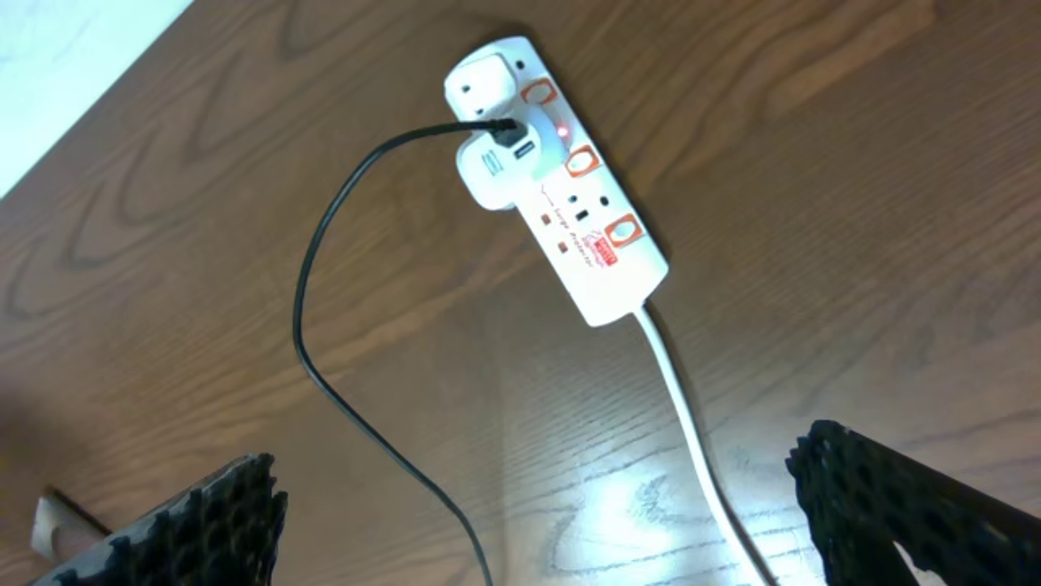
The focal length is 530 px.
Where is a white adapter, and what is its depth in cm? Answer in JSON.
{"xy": [532, 170], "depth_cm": 33.1}
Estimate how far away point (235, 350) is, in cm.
48.4
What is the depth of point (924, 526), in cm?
6.6
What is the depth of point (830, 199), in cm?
33.3
